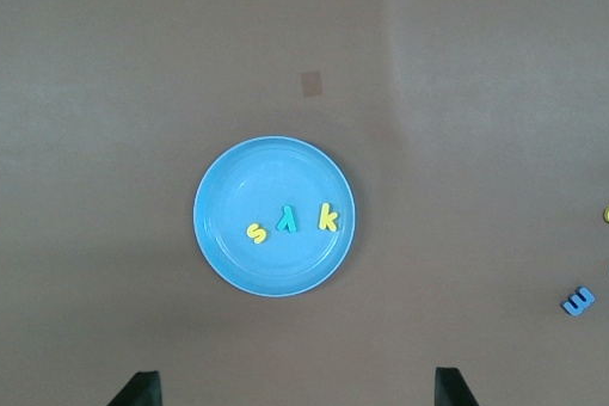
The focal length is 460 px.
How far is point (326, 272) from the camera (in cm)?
57.7
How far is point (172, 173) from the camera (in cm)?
58.5
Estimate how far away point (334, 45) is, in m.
0.568
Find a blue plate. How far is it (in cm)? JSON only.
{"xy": [266, 174], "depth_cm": 57.8}
